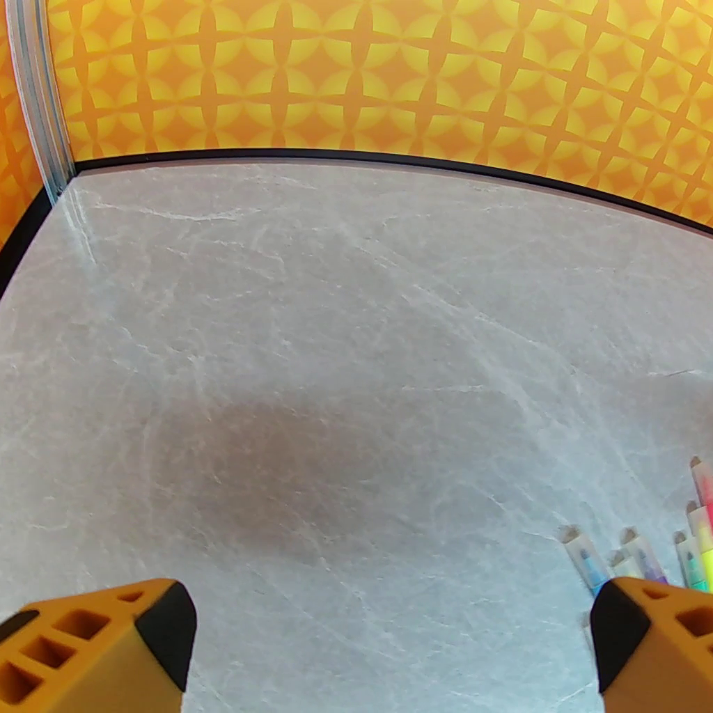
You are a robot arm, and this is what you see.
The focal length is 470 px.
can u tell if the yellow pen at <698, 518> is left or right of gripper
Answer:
right
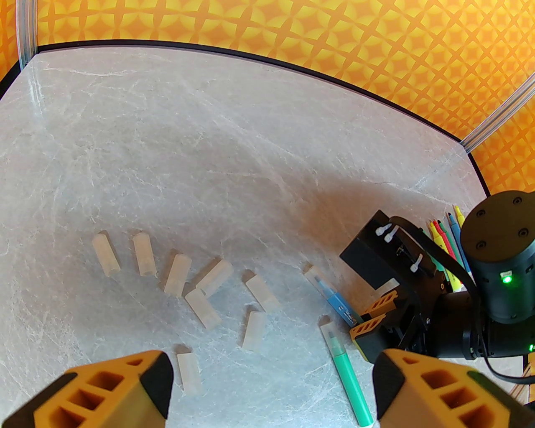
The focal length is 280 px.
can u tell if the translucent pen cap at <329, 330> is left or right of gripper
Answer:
right
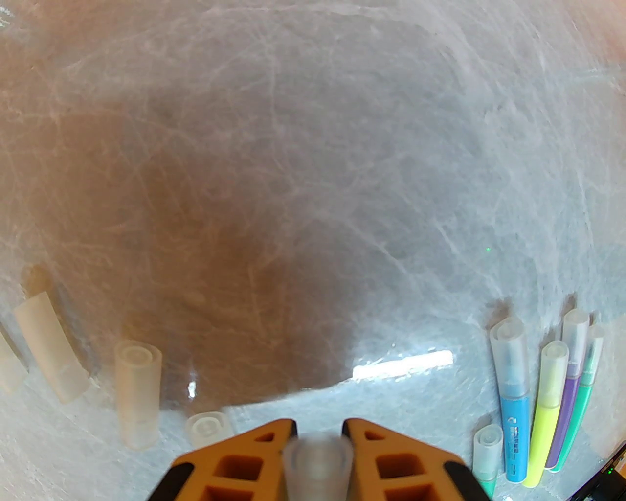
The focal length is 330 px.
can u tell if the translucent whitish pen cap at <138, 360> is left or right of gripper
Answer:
left
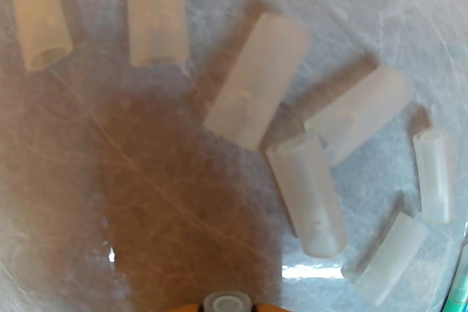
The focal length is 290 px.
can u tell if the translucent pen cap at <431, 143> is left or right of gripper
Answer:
right
